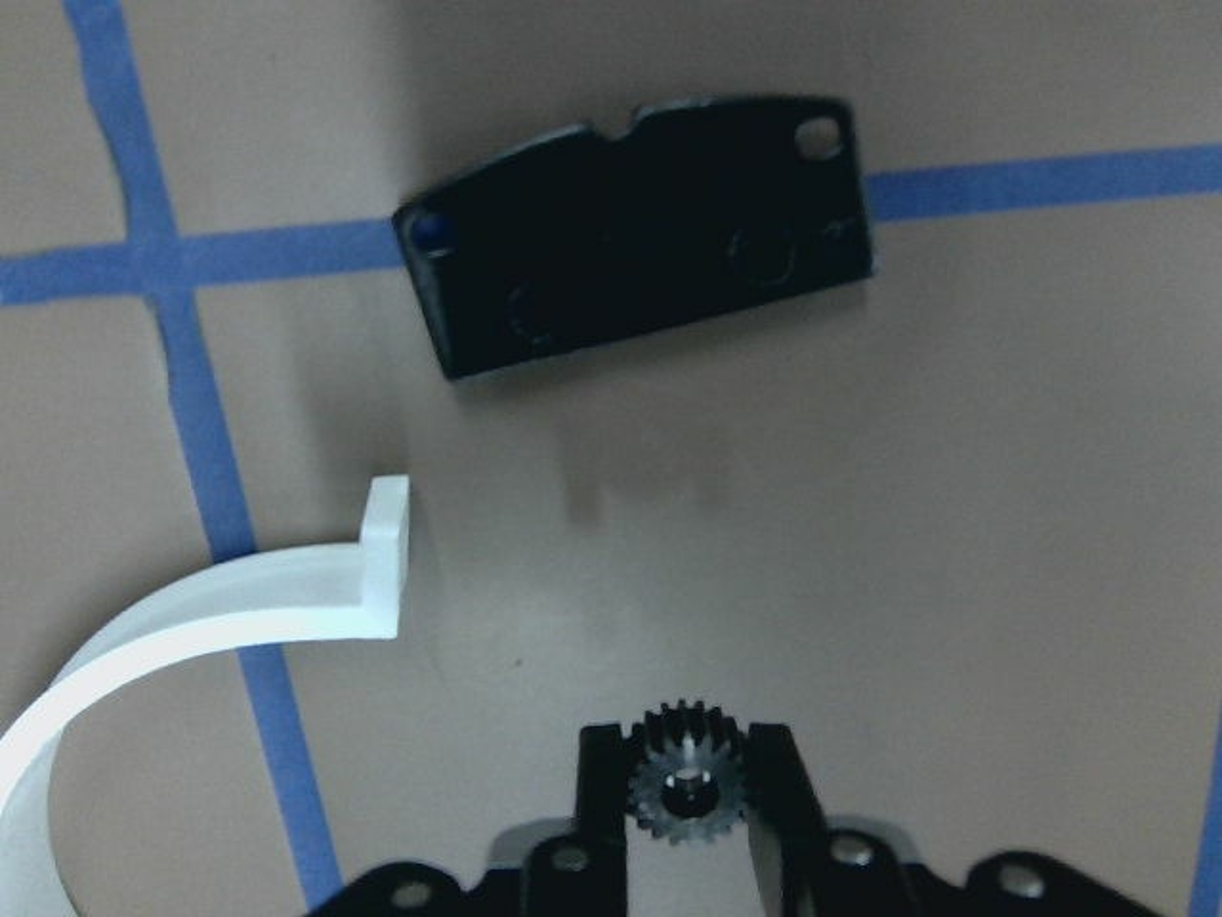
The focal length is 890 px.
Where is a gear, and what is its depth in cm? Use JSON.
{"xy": [684, 788], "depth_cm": 13.8}
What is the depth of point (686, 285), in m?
0.17
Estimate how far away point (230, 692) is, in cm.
20.3
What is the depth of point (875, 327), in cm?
19.0
